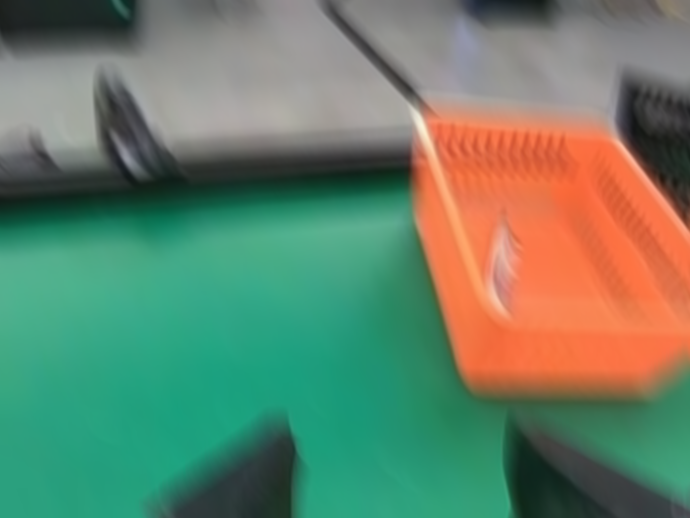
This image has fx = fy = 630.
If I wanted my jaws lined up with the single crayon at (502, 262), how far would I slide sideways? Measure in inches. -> right 2.7 in
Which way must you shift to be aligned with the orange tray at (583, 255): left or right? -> right
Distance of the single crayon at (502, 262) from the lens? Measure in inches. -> 12.4 in
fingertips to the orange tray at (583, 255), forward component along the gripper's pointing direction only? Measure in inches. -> 9.3 in
